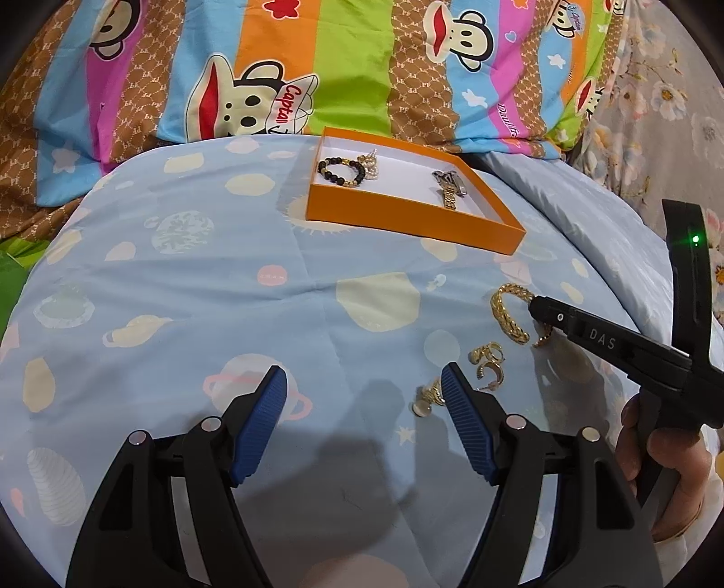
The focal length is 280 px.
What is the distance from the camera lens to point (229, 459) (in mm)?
61

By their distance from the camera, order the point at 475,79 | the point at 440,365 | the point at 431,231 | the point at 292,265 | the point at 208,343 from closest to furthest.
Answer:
the point at 208,343 < the point at 440,365 < the point at 292,265 < the point at 431,231 < the point at 475,79

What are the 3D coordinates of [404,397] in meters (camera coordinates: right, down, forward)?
(0.022, 0.053, 0.134)

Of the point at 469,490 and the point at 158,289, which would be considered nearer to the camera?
the point at 469,490

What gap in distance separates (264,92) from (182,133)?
0.146 metres

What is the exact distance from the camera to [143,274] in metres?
0.143

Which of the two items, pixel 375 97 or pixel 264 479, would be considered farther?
pixel 375 97

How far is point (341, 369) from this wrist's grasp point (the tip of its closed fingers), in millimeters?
13

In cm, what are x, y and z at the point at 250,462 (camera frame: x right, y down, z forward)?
(-3.4, 5.2, 6.9)

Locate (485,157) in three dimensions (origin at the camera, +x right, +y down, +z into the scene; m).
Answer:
(0.251, -0.277, 0.476)

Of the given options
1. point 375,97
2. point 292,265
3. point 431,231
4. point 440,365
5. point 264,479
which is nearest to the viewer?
point 264,479

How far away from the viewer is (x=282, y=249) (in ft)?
0.615

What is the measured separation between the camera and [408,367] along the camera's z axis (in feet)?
0.480

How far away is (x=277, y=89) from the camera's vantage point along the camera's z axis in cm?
34.5

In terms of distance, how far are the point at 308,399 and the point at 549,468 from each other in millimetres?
105

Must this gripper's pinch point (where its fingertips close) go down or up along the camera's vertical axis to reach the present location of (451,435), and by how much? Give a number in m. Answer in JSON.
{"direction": "down", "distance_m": 0.037}

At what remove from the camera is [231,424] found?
7.3 centimetres

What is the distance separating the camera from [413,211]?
214 millimetres

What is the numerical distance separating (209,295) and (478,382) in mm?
167

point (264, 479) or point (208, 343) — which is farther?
point (208, 343)

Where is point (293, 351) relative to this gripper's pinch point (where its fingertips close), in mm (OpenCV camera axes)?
(-35, -5, 8)

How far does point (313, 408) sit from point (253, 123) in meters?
0.427

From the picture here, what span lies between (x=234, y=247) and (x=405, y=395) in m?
0.147

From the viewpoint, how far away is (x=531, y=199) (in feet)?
1.324

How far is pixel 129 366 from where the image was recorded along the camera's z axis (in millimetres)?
104

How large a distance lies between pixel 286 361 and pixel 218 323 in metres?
0.044

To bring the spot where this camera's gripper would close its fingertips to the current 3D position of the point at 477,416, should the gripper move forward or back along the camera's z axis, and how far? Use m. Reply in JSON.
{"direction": "back", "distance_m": 0.052}
